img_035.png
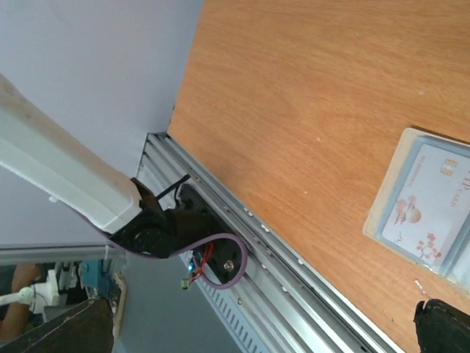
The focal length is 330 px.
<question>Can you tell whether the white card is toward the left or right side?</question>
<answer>right</answer>
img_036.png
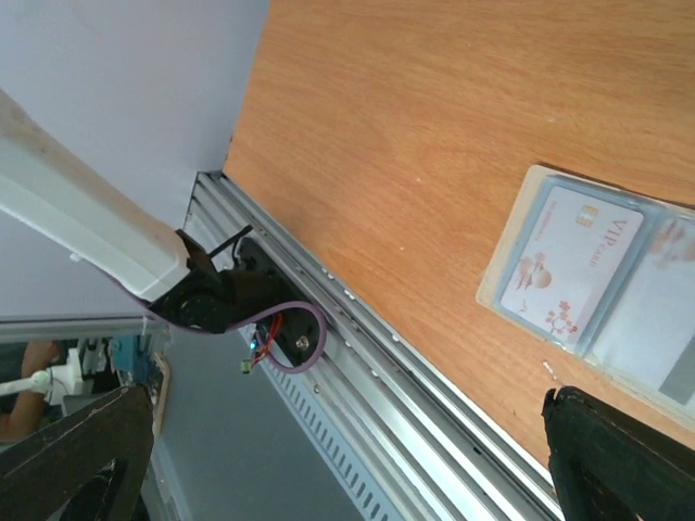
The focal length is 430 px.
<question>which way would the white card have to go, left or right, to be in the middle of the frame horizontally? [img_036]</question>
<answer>left</answer>
